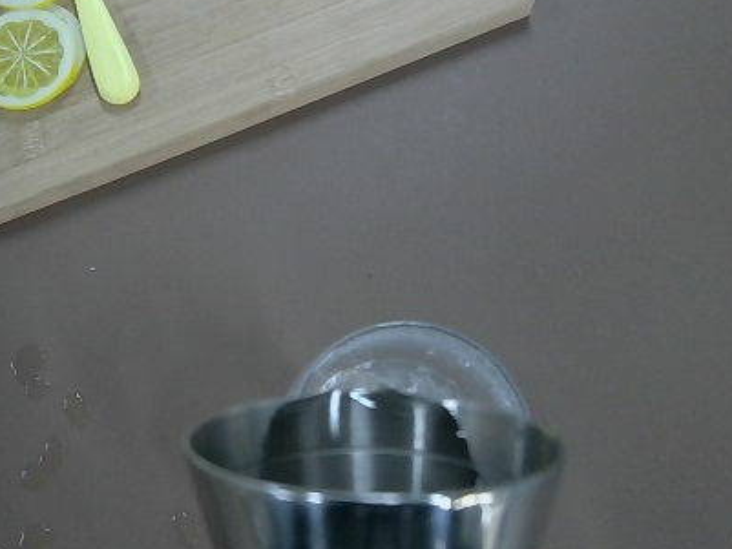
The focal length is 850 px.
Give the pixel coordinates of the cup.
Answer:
(376,546)

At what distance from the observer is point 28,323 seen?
418mm

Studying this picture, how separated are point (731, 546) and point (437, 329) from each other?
0.533 feet

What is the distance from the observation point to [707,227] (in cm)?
44.4

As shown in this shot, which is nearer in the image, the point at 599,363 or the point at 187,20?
the point at 599,363

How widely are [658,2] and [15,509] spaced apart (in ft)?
1.401

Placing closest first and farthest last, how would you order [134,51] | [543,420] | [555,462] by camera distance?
[555,462]
[543,420]
[134,51]

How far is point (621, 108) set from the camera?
461 millimetres

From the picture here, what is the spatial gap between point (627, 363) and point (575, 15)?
19.3cm

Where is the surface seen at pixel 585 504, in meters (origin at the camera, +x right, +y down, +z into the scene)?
(0.100, 0.106, 0.403)

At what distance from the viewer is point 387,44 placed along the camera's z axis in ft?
1.486

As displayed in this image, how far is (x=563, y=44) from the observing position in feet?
1.545

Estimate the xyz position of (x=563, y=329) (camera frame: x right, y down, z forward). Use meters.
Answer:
(0.096, 0.027, 0.426)

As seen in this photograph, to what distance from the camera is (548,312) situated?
428 millimetres

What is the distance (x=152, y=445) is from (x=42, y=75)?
7.88 inches

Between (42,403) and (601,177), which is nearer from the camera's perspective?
(42,403)

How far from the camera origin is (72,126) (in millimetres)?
431

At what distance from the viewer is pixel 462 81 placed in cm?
46.3
